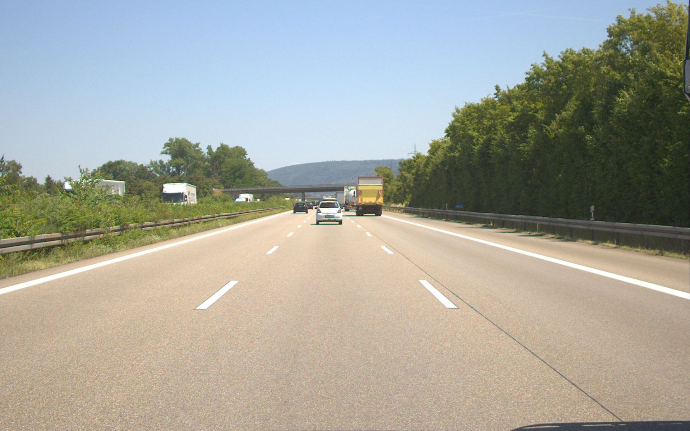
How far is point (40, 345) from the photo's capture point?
12.8 meters

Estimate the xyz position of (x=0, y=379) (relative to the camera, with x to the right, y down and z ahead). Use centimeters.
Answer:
(-289, 141, 1037)

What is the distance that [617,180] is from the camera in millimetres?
54446

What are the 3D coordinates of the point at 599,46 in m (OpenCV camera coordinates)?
(12.01, -7.66, 57.65)

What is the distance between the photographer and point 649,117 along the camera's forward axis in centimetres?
4780

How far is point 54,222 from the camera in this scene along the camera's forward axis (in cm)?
2935

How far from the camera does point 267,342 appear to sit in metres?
13.2

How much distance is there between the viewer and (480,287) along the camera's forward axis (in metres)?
21.0

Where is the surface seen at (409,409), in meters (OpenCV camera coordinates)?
(0.49, 1.43, 8.96)

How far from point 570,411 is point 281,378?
2.74 meters

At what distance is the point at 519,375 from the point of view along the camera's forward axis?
34.7 feet

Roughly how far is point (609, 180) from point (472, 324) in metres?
42.3

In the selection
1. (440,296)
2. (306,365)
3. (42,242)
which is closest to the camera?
(306,365)

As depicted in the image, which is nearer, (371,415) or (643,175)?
(371,415)

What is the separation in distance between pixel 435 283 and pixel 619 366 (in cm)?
1120

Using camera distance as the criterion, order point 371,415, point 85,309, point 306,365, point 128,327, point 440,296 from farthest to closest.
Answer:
point 440,296, point 85,309, point 128,327, point 306,365, point 371,415

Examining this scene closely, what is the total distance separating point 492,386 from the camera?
33.0ft

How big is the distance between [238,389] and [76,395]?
50.0 inches

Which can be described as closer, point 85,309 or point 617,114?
point 85,309

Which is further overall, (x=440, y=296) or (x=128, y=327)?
(x=440, y=296)

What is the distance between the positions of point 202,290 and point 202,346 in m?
7.89

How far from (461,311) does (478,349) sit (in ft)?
14.2

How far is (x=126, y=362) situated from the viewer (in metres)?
11.6
